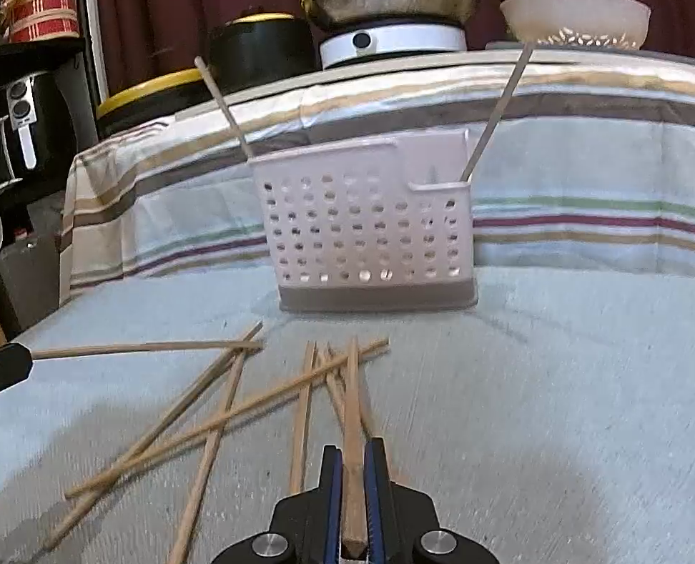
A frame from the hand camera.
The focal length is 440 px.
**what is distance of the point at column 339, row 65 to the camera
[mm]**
649 millimetres.

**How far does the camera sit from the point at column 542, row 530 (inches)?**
5.9 inches.

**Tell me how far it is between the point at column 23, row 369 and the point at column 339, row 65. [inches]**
25.0 inches.

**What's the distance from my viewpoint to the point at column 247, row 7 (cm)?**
100.9 centimetres.

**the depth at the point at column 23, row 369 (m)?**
0.169 metres.

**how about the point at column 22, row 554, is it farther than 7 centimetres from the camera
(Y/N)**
Y.

